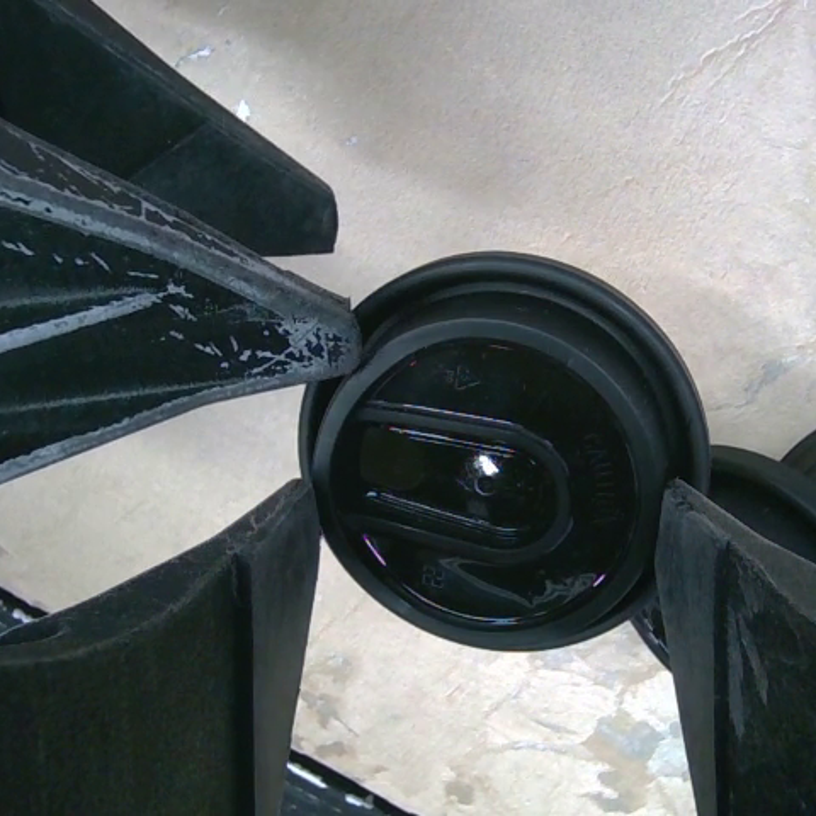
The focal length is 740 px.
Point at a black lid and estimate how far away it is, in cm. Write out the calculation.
Pixel: (495, 446)
Edges: (419, 624), (577, 272)
Size in the image = √((577 - 419)² + (624 - 272)²) = 386 px
Actual size ≈ 7.8 cm
Distance from the camera = focal length × actual size / size in the image = 740 × 7.8 / 386 = 15.0 cm
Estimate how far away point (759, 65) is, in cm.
20.6
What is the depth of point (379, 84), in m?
0.227
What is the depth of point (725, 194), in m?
0.218
